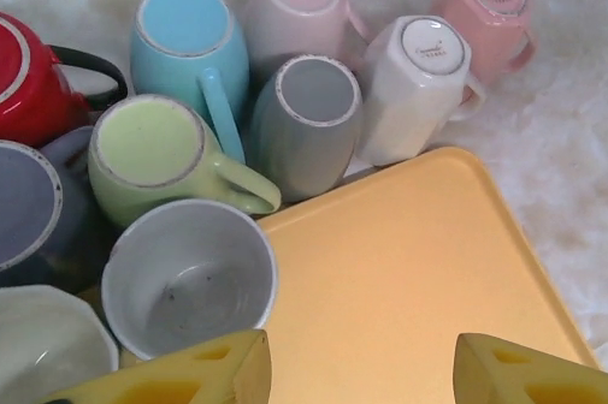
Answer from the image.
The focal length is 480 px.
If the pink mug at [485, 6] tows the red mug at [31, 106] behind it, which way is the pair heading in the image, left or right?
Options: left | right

right

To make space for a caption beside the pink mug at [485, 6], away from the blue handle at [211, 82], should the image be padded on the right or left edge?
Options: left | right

right

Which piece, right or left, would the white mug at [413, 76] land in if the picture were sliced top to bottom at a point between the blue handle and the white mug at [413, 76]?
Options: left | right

right

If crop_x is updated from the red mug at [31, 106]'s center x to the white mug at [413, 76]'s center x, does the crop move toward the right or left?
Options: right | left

right

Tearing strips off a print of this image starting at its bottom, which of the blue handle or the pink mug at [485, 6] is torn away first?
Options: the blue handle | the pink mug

the blue handle

